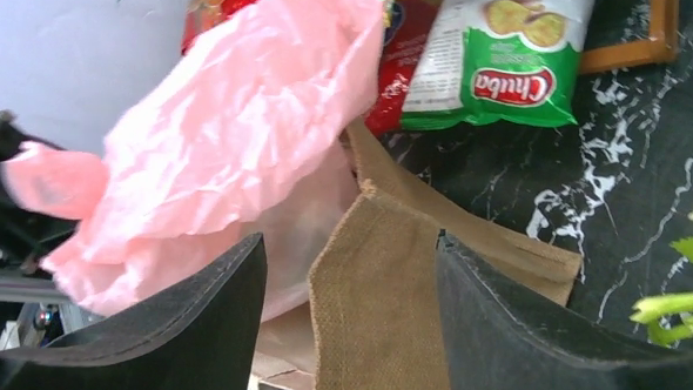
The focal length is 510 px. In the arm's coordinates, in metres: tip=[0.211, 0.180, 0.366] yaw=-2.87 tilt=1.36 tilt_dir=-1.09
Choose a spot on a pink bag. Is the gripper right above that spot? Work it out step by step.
Pink bag: at (221, 167)
Where the gripper would land: (672, 327)
Offset right in the picture ~ -0.117 m
Offset up in the picture ~ 0.068 m
Picture right, in the arm's axes = (cos(yaw), sin(yaw)) = (cos(-2.87), sin(-2.87)) = (-0.963, -0.268)
Picture up, in the arm's axes = (-sin(yaw), cos(yaw)) = (0.268, -0.963)
Move = offset right * picture right + offset up * picture up = -0.117 * (-0.963, -0.268) + 0.068 * (0.268, -0.963) = (0.131, -0.034) m
Goal = tip + move = (0.211, 0.180) + (0.131, -0.034) = (0.342, 0.146) m
Length of the move = sqrt(0.131**2 + (-0.034)**2) = 0.135 m
Lined up (within 0.02 m)? 0.135 >= 0.02, so no
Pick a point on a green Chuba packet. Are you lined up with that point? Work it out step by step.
Green Chuba packet: at (498, 67)
Where the gripper would land: (672, 327)
Offset right in the picture ~ -0.056 m
Offset up in the picture ~ 0.206 m
Picture right, in the arm's axes = (cos(yaw), sin(yaw)) = (cos(-2.87), sin(-2.87)) = (-0.963, -0.268)
Picture up, in the arm's axes = (-sin(yaw), cos(yaw)) = (0.268, -0.963)
Move = offset right * picture right + offset up * picture up = -0.056 * (-0.963, -0.268) + 0.206 * (0.268, -0.963) = (0.109, -0.183) m
Goal = tip + move = (0.211, 0.180) + (0.109, -0.183) = (0.320, -0.003) m
Length of the move = sqrt(0.109**2 + (-0.183)**2) = 0.213 m
Lined up (within 0.02 m)? 0.213 >= 0.02, so no
